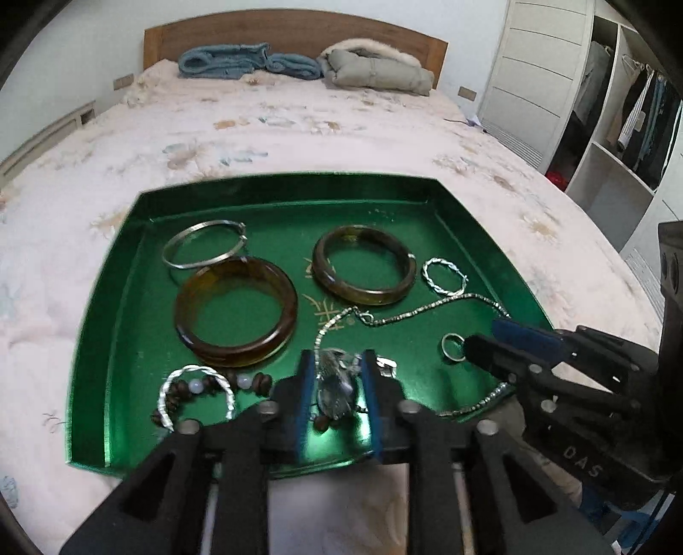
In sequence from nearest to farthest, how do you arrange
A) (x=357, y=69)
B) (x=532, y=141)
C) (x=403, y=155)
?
(x=403, y=155) < (x=357, y=69) < (x=532, y=141)

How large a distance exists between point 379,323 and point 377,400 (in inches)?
3.09

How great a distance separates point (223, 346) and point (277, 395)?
0.05 meters

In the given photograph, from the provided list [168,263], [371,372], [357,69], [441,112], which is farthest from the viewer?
[441,112]

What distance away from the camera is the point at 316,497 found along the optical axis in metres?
0.09

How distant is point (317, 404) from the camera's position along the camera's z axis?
122 mm

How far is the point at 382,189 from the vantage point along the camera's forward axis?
0.25 meters

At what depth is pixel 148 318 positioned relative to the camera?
0.14 meters

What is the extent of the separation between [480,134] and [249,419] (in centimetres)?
119.3

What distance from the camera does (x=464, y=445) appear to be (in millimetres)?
62

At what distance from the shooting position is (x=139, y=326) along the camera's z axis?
0.434 ft

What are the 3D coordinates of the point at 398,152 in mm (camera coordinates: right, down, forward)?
(100, -227, 391)

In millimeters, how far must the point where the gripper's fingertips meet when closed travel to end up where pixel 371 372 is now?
33

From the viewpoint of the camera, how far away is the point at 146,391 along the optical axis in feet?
0.36

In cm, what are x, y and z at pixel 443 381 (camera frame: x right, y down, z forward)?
(6.3, 5.6, 14.2)

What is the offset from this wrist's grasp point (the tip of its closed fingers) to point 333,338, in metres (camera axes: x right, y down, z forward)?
(-0.003, -0.005, 0.021)

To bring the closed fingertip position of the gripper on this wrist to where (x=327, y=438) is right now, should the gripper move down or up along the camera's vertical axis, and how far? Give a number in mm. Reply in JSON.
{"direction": "down", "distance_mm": 40}

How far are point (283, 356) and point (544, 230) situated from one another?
418mm

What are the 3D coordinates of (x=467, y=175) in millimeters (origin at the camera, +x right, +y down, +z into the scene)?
(223, -195, 387)

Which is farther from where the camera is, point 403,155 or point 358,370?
point 403,155

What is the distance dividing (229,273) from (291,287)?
44 millimetres

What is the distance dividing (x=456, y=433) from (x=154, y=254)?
0.732 feet

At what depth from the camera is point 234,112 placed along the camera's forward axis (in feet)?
1.59

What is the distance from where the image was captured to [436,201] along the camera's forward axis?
25.6 cm

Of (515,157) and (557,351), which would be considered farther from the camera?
(515,157)

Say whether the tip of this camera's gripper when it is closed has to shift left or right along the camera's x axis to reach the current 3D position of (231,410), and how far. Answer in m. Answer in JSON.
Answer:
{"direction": "left", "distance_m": 0.050}

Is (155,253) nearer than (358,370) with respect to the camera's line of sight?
No
